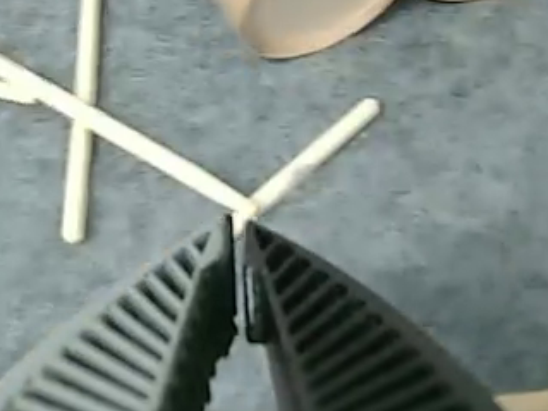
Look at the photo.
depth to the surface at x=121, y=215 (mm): 211
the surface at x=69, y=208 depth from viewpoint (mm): 210
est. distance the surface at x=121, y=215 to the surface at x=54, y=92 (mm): 44
